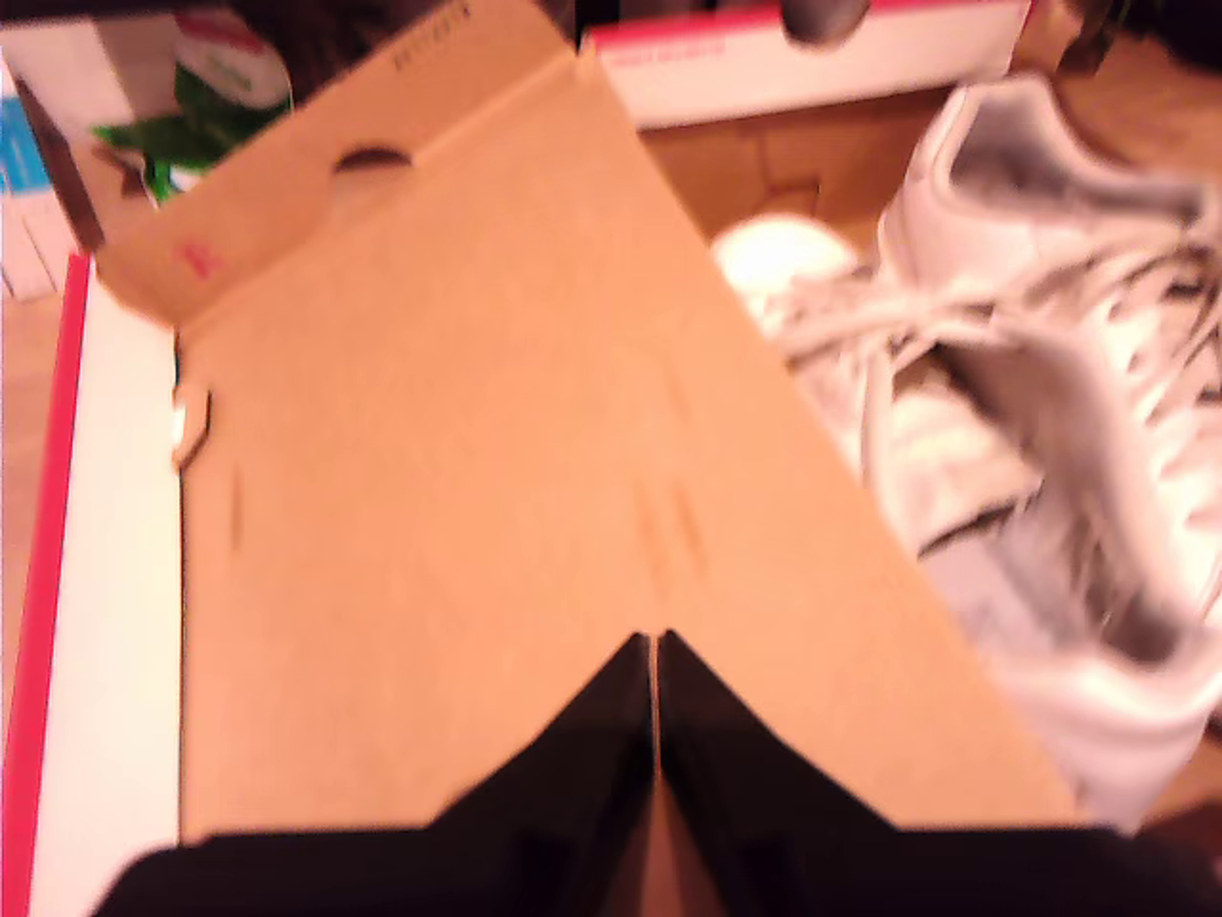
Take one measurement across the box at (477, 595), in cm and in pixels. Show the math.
True size ~ 19.6 cm
Edges: (179, 789), (793, 391)
Size in pixels = sqrt((793 - 179)**2 + (789 - 391)**2) = 732 px
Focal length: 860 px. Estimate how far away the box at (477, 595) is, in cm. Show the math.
Distance = focal length * true size / size in pixels = 860 * 19.6 / 732 = 23.0 cm
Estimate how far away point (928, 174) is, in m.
0.347
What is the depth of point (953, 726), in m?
0.154
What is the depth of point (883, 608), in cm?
17.3
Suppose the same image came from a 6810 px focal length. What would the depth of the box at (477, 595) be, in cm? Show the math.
Distance = focal length * true size / size in pixels = 6810 * 19.6 / 732 = 182.3 cm
